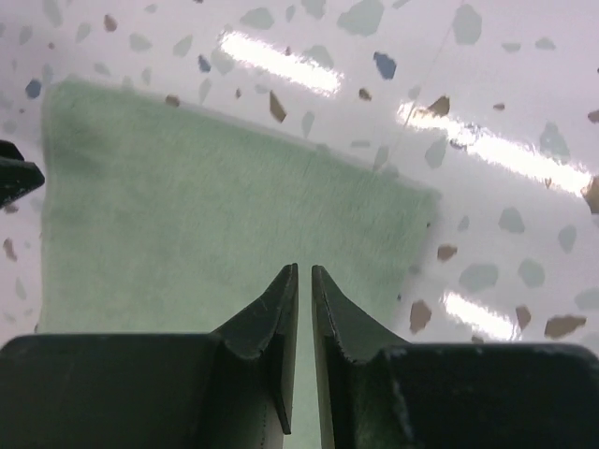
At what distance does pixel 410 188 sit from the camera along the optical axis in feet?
0.669

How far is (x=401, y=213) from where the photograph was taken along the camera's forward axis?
208mm

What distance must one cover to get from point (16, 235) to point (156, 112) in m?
0.172

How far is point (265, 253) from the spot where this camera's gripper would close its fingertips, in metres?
0.091

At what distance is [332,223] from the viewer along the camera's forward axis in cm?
22.0

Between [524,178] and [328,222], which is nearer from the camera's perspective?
[524,178]

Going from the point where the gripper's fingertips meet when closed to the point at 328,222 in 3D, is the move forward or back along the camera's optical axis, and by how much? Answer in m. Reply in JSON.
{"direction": "forward", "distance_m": 0.072}

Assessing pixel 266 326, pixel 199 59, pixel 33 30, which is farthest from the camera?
pixel 33 30

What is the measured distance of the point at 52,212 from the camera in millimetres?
282

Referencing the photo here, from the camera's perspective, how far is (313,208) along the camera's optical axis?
222mm

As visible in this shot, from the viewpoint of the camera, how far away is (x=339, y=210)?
217 millimetres

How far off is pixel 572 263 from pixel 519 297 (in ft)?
0.101

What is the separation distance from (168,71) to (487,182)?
7.92 inches

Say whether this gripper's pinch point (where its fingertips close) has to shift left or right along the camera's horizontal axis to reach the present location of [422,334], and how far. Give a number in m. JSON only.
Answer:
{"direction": "right", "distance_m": 0.070}

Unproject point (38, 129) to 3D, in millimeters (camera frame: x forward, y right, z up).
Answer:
(269, -199, 75)

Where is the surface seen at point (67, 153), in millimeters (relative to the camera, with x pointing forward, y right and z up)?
(267, -175, 56)

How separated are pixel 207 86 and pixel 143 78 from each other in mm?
47

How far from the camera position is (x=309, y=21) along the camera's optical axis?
201 mm

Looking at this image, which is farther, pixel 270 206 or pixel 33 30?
pixel 33 30

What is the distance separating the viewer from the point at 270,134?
220 millimetres

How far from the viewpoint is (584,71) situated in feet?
0.560

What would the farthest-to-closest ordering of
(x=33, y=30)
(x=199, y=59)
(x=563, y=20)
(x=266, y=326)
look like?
(x=33, y=30) > (x=199, y=59) > (x=563, y=20) > (x=266, y=326)

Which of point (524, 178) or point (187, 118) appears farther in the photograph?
point (187, 118)

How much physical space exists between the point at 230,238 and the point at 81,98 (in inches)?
5.68

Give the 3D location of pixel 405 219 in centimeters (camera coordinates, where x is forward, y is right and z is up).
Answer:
(20.8, 5.6, 0.6)

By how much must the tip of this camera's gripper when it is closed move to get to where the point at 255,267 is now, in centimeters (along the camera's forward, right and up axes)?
(9.1, -3.2, -0.6)

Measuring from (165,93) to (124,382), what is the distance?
238 millimetres
